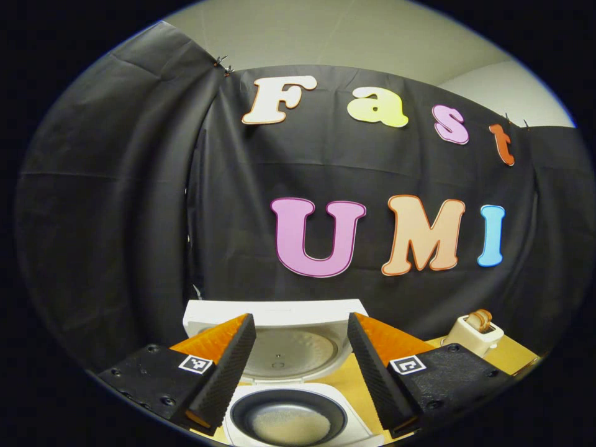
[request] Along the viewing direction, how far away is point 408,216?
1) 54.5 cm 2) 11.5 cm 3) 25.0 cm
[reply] 1
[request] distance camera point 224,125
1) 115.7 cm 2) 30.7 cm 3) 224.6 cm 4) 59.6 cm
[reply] 4
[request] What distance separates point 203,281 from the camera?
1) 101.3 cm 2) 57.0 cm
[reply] 2
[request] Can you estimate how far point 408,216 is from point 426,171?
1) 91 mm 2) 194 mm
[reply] 2
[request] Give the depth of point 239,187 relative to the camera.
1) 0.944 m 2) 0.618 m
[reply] 2
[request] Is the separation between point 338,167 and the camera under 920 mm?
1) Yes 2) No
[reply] 1
